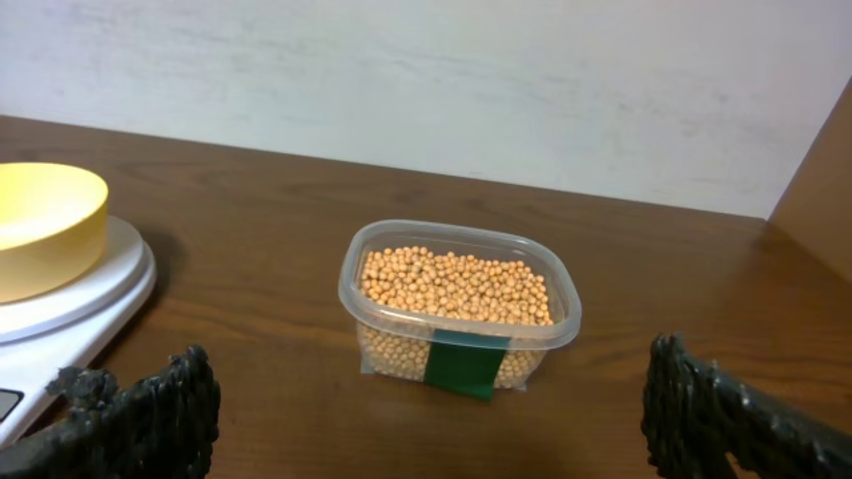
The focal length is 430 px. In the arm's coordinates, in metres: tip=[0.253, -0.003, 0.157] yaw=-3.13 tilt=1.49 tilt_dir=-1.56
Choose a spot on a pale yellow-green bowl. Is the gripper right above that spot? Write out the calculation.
Pale yellow-green bowl: pixel (55, 194)
Where the gripper would land: below the picture
Error right in the picture: about -0.263 m
Error up in the picture: about 0.220 m
Picture right, in the arm's axes = (cos(yaw), sin(yaw)) = (cos(-3.13), sin(-3.13)) = (-1.000, -0.012)
Picture up, in the arm's axes = (-sin(yaw), cos(yaw)) = (0.012, -1.000)
Move = error right * picture right + error up * picture up = -0.263 * (-1.000, -0.012) + 0.220 * (0.012, -1.000) = (0.266, -0.217) m
Target = tip + move = (0.253, -0.003) + (0.266, -0.217) = (0.519, -0.220) m
Distance to move = sqrt(0.266^2 + (-0.217)^2) = 0.343 m
Lined up (within 0.02 m)? 0.343 >= 0.02, so no
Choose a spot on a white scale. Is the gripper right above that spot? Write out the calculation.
White scale: pixel (60, 325)
Where the gripper would land: below the picture
Error right in the picture: about -0.212 m
Error up in the picture: about 0.136 m
Picture right, in the arm's axes = (cos(yaw), sin(yaw)) = (cos(-3.13), sin(-3.13)) = (-1.000, -0.012)
Picture up, in the arm's axes = (-sin(yaw), cos(yaw)) = (0.012, -1.000)
Move = error right * picture right + error up * picture up = -0.212 * (-1.000, -0.012) + 0.136 * (0.012, -1.000) = (0.214, -0.133) m
Target = tip + move = (0.253, -0.003) + (0.214, -0.133) = (0.467, -0.136) m
Distance to move = sqrt(0.214^2 + (-0.133)^2) = 0.252 m
Lined up (within 0.02 m)? 0.252 >= 0.02, so no
